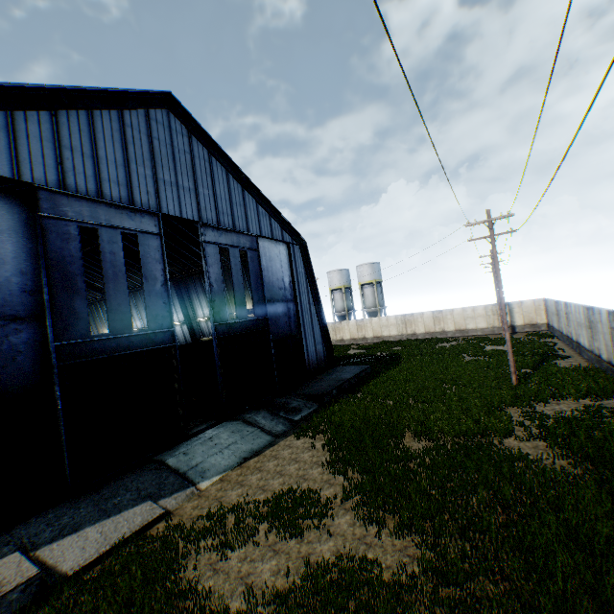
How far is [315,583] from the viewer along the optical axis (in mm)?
6199

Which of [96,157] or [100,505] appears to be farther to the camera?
[96,157]

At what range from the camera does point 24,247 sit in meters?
10.5

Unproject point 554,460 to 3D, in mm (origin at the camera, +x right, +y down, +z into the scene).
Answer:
(7707, 4774, 9578)

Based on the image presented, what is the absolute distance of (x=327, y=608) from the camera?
5.47 metres

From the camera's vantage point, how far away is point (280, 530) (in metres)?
8.17

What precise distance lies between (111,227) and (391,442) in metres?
14.3

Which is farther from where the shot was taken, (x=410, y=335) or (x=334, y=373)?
(x=410, y=335)

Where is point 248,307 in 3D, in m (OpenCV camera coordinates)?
(-5.69, 0.05, 30.11)

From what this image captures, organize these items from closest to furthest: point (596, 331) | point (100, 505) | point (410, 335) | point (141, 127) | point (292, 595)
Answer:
1. point (292, 595)
2. point (100, 505)
3. point (141, 127)
4. point (596, 331)
5. point (410, 335)

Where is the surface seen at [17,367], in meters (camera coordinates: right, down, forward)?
(-9.39, 1.98, 9.97)

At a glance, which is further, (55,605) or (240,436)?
(240,436)

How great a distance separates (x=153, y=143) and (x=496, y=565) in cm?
1915

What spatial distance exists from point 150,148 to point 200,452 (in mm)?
14007

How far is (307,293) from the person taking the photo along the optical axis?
2514 centimetres

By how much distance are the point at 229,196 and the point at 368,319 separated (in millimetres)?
31496

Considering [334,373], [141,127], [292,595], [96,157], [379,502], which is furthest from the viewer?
[334,373]

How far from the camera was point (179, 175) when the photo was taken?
15820 millimetres

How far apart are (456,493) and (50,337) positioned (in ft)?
44.5

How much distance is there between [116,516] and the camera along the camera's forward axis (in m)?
9.16

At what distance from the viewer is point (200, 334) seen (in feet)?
114

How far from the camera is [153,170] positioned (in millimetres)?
14531

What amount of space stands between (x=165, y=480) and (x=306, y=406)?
335 inches
